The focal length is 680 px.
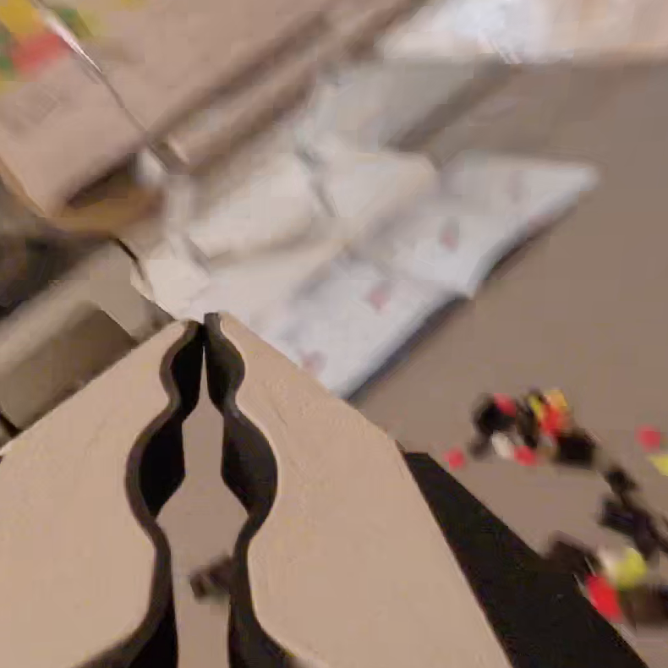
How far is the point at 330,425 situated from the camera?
0.341 ft

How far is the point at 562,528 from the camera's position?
1.007 feet

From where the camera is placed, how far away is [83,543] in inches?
2.99

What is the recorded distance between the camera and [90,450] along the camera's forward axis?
0.09m

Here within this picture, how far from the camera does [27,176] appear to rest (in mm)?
354

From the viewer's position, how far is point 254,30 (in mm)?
413

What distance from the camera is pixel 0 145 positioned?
0.35m

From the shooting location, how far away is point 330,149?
0.65 metres
